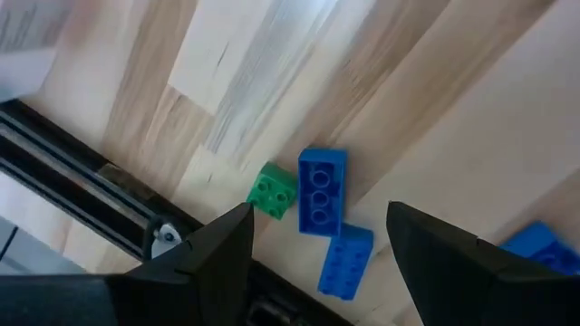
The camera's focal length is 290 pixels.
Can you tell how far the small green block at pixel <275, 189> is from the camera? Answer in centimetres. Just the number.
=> 22.7
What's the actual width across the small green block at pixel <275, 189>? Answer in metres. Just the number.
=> 0.035
